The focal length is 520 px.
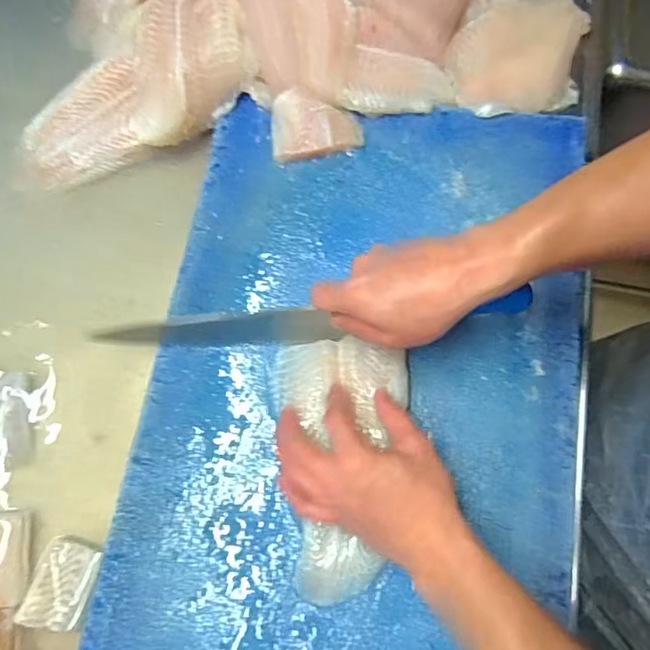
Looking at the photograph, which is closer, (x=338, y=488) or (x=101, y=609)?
(x=338, y=488)

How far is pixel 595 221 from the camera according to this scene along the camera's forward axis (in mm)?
325

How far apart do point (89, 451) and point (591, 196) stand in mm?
458

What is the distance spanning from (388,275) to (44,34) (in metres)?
0.545

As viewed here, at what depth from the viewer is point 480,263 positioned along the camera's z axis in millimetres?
348

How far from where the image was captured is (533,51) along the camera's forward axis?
0.588 meters

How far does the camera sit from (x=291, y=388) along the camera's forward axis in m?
0.456

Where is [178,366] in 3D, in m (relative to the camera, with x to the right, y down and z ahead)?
(-0.131, 0.038, 0.476)

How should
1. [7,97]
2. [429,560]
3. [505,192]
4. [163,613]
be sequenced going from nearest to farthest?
[429,560], [163,613], [505,192], [7,97]

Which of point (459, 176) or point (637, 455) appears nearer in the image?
point (637, 455)

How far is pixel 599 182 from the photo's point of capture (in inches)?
12.93

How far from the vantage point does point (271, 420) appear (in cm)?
45.7

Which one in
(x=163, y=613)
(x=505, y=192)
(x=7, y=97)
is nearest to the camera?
(x=163, y=613)

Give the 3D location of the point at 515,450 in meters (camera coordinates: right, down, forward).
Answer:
(0.161, 0.106, 0.427)

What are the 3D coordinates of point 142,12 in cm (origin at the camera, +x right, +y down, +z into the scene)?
(-18.9, -32.5, 56.6)

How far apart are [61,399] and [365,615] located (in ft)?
1.083

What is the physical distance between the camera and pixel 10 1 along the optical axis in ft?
2.126

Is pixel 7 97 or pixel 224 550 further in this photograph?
pixel 7 97

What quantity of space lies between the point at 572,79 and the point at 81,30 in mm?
562

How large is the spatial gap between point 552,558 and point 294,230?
365 mm

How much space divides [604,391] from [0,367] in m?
0.562

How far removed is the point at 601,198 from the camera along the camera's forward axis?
32.3cm

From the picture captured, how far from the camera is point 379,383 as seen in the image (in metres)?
0.442
